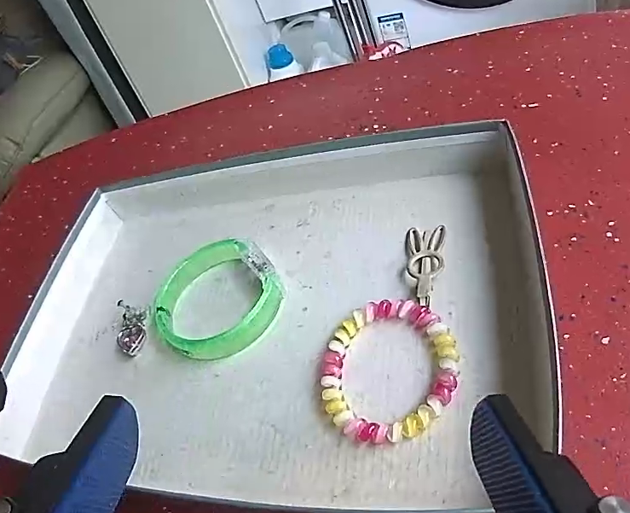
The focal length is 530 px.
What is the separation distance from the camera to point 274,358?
10.06 inches

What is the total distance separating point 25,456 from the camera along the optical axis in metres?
0.261

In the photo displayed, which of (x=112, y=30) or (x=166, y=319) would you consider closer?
(x=166, y=319)

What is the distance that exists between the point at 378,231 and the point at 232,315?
93mm

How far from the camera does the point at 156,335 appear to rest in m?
0.290

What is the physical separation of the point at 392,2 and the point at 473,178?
1.045 m

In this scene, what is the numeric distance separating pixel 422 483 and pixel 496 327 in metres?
0.080

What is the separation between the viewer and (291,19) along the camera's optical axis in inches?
50.51

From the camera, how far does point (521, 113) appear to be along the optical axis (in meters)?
0.330

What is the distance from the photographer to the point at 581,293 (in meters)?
0.230

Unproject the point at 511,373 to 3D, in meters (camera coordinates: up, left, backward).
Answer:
(-0.050, -0.086, -0.213)

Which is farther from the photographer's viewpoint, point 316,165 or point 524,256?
point 316,165

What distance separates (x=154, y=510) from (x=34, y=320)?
0.486ft

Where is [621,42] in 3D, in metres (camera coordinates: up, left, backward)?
(0.177, -0.253, -0.354)

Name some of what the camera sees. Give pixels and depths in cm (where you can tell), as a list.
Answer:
- pink-and-yellow bead bracelet (390, 372)
- rabbit-ear clip (425, 263): 26.4 cm
- grey tray (539, 300): 20.4 cm
- green bangle (219, 312)
- silver heart pendant (131, 331): 29.1 cm

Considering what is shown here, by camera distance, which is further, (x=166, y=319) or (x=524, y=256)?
(x=166, y=319)

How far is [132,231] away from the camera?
0.369 meters

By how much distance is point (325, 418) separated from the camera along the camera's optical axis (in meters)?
0.226
